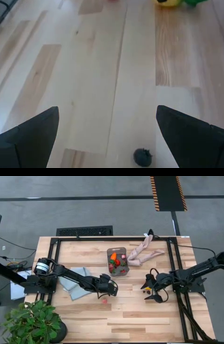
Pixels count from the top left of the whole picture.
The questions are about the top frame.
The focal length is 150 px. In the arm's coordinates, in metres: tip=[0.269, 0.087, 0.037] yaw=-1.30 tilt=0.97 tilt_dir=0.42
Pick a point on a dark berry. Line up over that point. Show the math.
Dark berry: pixel (143, 157)
Going straight down, the gripper lands at: (116, 133)
Error right in the image ≈ 0.022 m
Error up in the image ≈ -0.024 m
Image right, in the arm's axes = (cos(yaw), sin(yaw)) = (cos(-1.30), sin(-1.30)) = (0.267, -0.964)
Image up, in the arm's axes = (-sin(yaw), cos(yaw)) = (0.964, 0.267)
Move = error right × image right + error up × image up = 0.022 × (0.267, -0.964) + (-0.024) × (0.964, 0.267) = (-0.017, -0.028) m
New position = tip + move = (0.269, 0.087) + (-0.017, -0.028) = (0.252, 0.059) m
Length of the move = √((-0.017)² + (-0.028)²) = 0.033 m
Lined up before moving (within 0.02 m)? 0.033 ≥ 0.02, so no
